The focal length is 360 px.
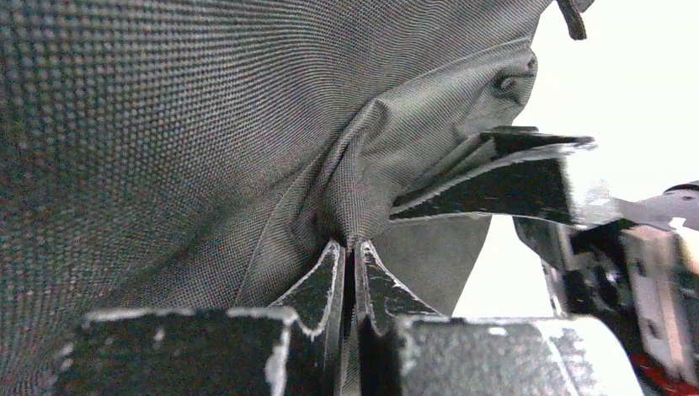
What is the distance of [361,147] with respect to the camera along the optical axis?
0.457ft

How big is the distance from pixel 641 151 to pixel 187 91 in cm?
43.3

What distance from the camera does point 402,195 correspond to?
159 millimetres

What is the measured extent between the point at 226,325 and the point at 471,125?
154mm

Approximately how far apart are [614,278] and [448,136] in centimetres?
8.3

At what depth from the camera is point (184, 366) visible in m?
0.031

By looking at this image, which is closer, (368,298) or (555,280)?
(368,298)

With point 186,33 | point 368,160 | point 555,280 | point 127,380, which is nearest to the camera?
point 127,380

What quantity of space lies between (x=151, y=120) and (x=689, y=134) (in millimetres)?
487

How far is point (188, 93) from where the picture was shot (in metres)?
0.071

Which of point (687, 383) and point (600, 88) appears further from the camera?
point (600, 88)

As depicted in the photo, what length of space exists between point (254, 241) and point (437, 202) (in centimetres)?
7.0

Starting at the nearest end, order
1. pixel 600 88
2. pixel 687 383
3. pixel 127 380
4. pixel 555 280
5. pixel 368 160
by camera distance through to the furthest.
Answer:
1. pixel 127 380
2. pixel 687 383
3. pixel 368 160
4. pixel 555 280
5. pixel 600 88

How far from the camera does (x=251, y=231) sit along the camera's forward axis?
0.120m

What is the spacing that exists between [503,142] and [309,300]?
4.33 inches

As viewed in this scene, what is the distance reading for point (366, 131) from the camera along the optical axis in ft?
0.448

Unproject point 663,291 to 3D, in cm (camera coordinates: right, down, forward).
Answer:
(8.5, 2.5, 9.6)

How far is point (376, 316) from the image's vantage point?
71 millimetres

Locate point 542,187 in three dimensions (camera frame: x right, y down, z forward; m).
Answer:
(0.054, -0.003, 0.101)

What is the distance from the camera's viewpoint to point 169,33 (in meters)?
0.063

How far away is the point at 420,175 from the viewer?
16.1 centimetres

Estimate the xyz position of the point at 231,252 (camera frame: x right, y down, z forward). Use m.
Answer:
(-0.037, 0.017, 0.115)

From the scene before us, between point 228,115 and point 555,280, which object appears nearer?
point 228,115
